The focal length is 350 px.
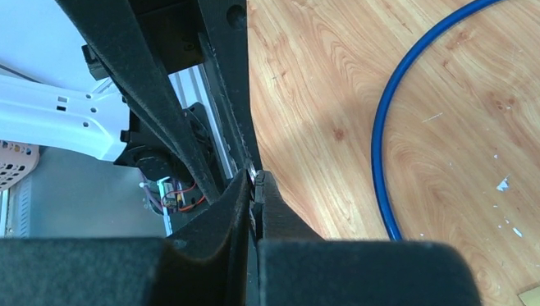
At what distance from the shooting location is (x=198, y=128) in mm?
526

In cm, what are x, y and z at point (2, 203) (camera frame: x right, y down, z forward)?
(-59.4, 11.1, 78.4)

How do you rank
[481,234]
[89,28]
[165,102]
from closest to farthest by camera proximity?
[89,28] < [165,102] < [481,234]

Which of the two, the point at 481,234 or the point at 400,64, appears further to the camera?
the point at 400,64

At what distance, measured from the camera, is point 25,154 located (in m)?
0.724

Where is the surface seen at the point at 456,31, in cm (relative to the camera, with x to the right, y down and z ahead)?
(21.1, -13.7, 38.8)

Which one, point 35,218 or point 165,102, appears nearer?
point 165,102

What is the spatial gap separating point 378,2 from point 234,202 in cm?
43.4

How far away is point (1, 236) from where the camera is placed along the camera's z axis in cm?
74.3

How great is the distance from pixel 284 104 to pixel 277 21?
147 mm

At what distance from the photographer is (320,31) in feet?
1.596

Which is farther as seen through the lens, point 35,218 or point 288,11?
point 35,218

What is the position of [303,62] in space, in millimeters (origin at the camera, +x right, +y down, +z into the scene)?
(46, -126, 486)

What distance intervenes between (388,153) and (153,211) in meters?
0.355

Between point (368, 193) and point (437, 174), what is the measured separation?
7.3 centimetres

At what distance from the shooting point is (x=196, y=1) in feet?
0.404

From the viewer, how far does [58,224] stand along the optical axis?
0.657 meters

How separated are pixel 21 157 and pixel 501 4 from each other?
0.852 meters

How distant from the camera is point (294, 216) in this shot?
97 millimetres

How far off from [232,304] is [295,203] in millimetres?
362

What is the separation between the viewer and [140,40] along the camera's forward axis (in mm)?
121

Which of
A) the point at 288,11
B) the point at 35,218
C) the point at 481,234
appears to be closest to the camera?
the point at 481,234

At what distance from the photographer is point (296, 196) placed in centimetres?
43.0
